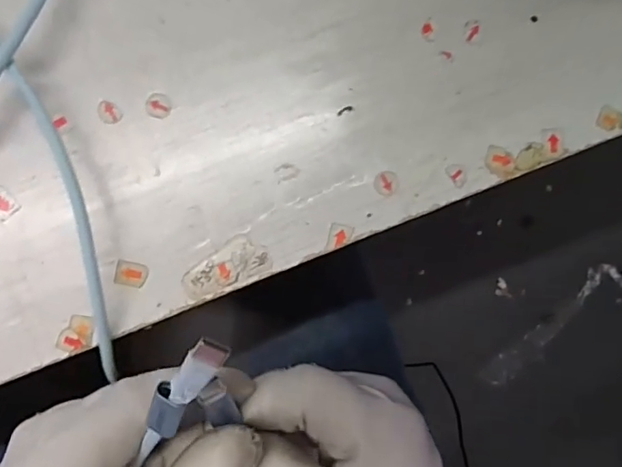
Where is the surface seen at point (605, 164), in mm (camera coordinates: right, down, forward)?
(607, -142, 1079)

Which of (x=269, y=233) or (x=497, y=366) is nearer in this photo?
(x=269, y=233)

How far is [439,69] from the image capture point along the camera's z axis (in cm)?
21.0

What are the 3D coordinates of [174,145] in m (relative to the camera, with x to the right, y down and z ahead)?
(-0.053, -0.034, 0.201)

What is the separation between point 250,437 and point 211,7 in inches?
6.29

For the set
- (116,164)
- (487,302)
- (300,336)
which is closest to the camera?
(116,164)

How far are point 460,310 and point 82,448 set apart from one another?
898 mm

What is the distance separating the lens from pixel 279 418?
0.176 m

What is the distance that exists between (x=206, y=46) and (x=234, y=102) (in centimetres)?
2.4

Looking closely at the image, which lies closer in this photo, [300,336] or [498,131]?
[498,131]

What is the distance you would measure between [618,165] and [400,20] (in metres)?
1.048

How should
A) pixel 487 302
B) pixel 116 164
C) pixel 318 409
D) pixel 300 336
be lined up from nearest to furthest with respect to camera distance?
pixel 318 409, pixel 116 164, pixel 300 336, pixel 487 302

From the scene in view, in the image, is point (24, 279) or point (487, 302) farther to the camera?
point (487, 302)

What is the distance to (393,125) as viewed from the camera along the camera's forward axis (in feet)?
0.683

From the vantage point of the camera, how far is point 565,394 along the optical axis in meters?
1.052

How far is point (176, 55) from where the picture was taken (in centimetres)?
20.2

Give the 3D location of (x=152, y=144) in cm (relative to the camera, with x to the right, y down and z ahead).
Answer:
(-6.2, -3.5, 20.0)

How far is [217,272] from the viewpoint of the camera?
0.201 m

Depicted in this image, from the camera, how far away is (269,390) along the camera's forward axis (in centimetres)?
17.7

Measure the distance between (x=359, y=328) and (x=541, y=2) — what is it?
0.292 meters

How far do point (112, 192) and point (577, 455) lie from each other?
1.120 meters

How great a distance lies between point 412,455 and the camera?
0.610ft

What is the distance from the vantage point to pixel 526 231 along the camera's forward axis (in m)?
0.965
